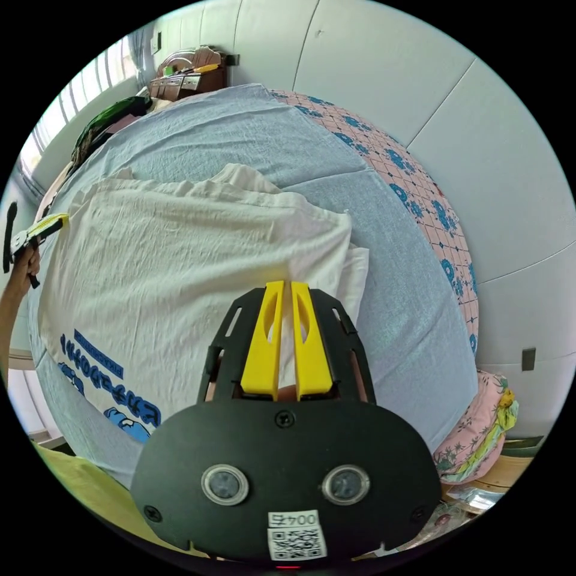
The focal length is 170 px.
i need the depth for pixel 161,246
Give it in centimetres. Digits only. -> 18.1
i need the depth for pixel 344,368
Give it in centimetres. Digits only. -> 6.5
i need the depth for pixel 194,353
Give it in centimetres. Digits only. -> 16.6
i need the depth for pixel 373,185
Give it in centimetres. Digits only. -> 27.5
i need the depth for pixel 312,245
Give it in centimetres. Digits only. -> 20.6
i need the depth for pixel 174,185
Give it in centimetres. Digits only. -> 20.1
